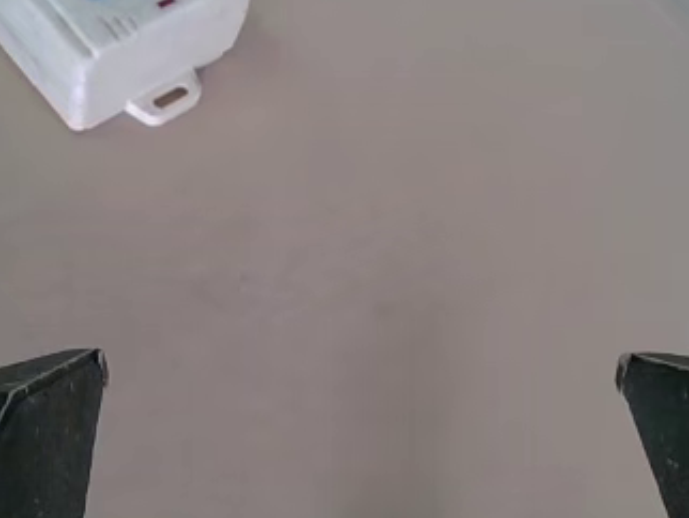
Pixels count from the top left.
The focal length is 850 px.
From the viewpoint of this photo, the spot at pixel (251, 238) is twenty-three centimetres away.
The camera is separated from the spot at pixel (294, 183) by twenty-four centimetres.
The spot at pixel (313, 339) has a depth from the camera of twenty-two centimetres.
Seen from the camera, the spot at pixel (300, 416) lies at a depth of twenty-one centimetres.
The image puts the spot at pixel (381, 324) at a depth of twenty-three centimetres.
